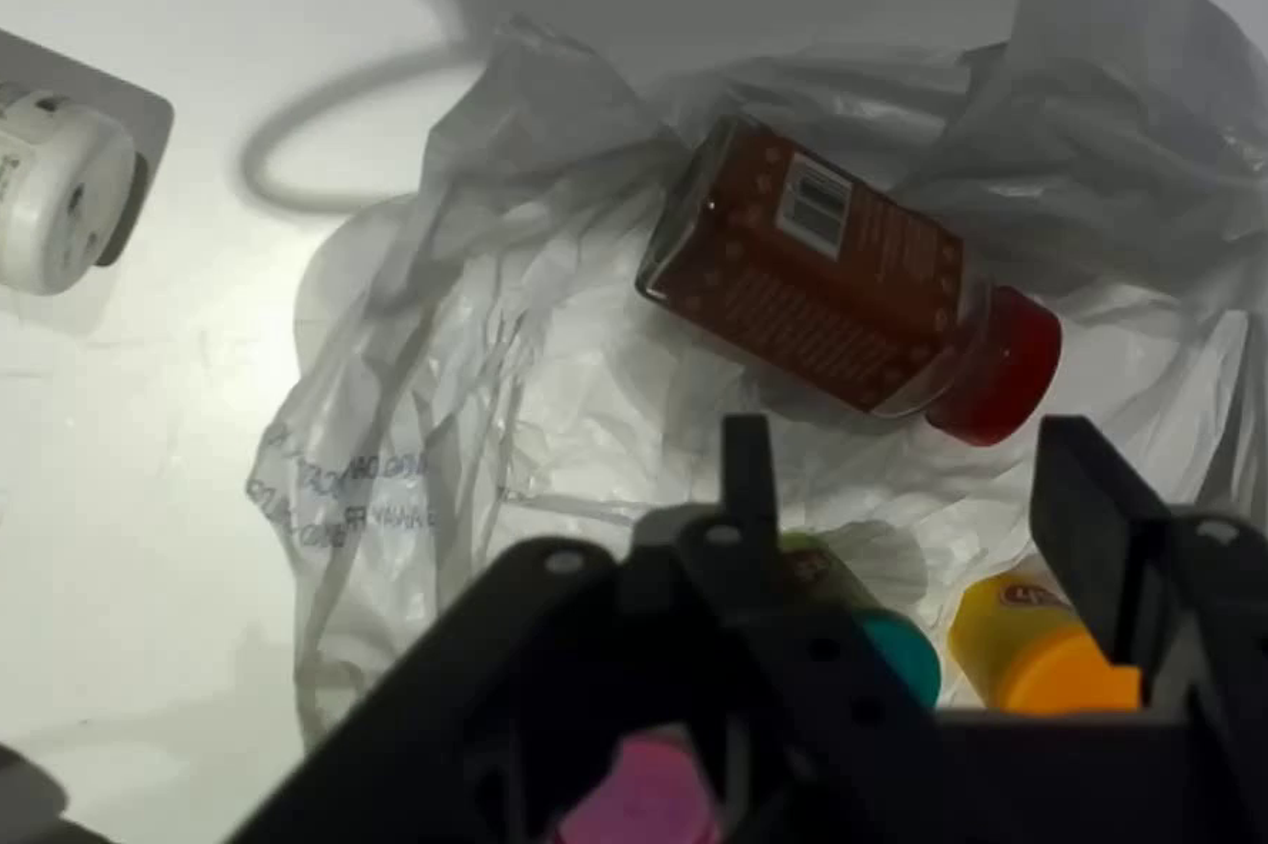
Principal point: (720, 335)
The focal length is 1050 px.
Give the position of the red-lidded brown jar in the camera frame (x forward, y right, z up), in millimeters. (235, 22, 14)
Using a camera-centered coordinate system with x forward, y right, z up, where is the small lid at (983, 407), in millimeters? (278, 70, -18)
